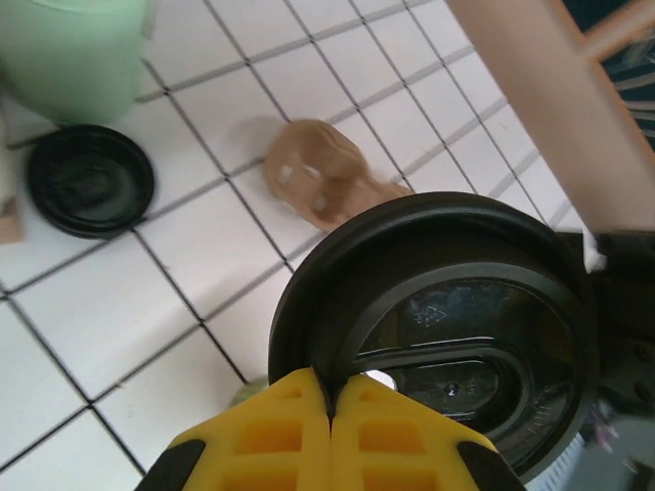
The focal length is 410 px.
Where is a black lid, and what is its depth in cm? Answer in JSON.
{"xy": [89, 174], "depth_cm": 31.8}
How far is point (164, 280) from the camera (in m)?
0.34
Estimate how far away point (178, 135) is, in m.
0.38
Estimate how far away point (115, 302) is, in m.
0.32
